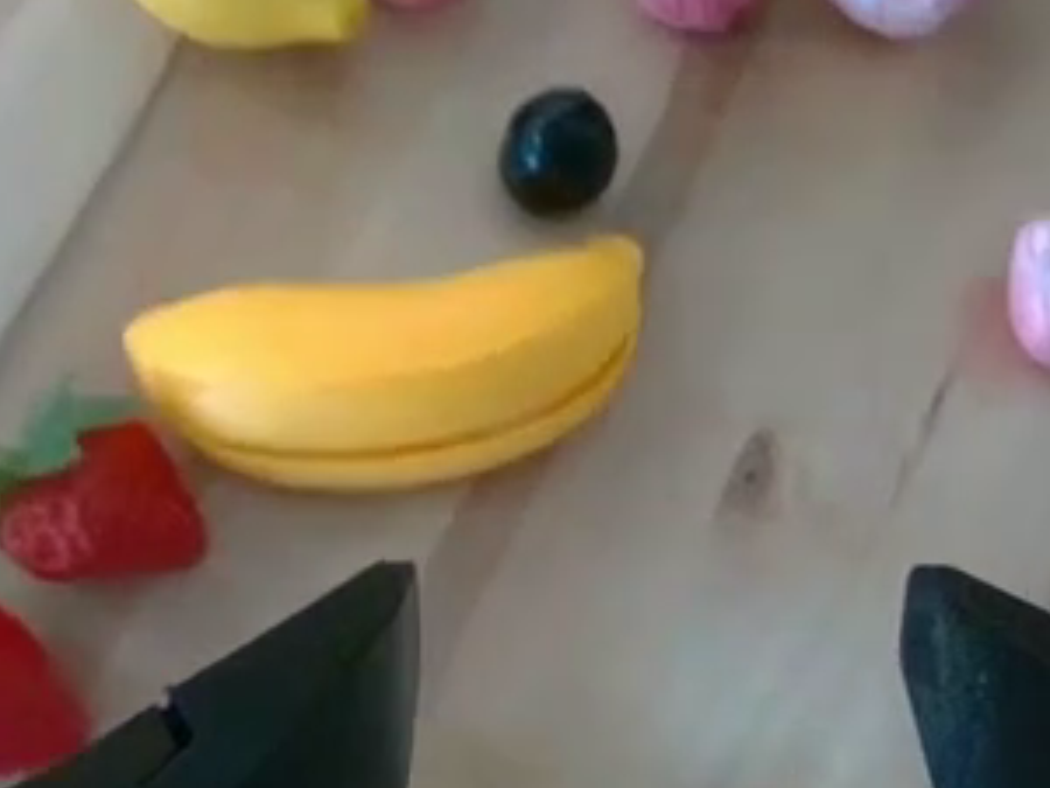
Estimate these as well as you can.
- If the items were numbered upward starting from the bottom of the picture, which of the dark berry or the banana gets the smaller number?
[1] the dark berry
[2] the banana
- [2] the banana
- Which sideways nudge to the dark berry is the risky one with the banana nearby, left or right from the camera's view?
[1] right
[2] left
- [2] left
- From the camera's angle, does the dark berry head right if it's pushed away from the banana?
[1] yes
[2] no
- [1] yes
